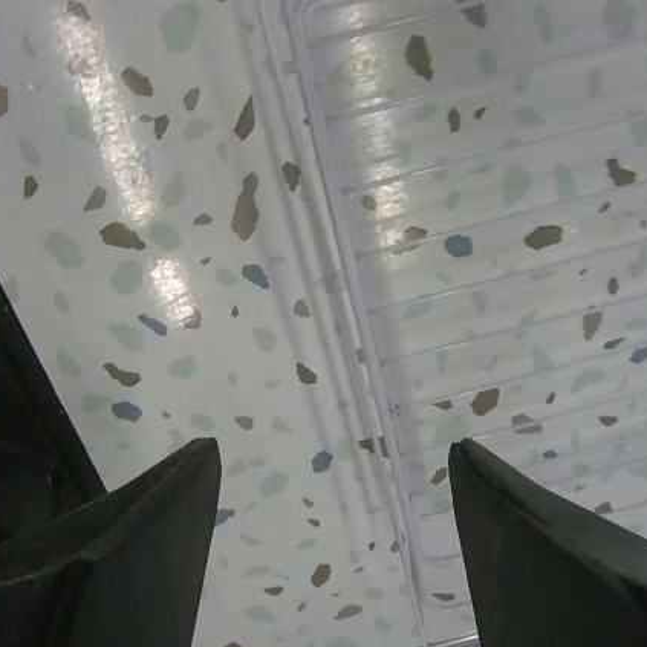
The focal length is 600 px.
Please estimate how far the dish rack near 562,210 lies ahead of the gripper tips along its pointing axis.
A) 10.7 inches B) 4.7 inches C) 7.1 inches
C
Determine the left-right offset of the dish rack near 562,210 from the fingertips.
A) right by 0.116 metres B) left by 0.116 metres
A
